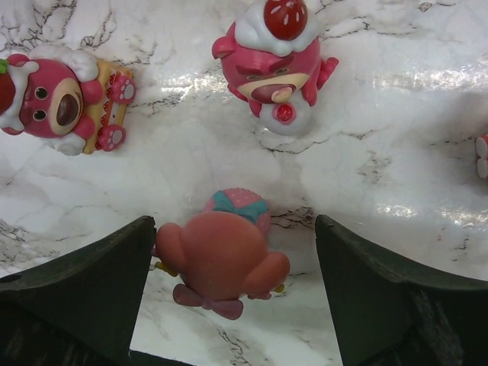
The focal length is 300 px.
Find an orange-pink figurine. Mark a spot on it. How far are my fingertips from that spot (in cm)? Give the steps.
Where the fingertips would meet: pixel (233, 224), depth ≈ 14.9 cm
Orange-pink figurine: pixel (222, 263), depth ≈ 11.8 cm
Ahead = object depth − fingertip depth = 11.8 − 14.9 = -3.1 cm
Right of the fingertips ≈ -0.3 cm
Down from the fingertips ≈ 1.2 cm
Straight-line distance = √(ahead² + right² + down²) = √((-3.1)² + (-0.3)² + 1.2²) = 3.3 cm
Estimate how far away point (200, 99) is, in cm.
16.1
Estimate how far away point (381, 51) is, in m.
0.136
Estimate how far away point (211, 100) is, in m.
0.160
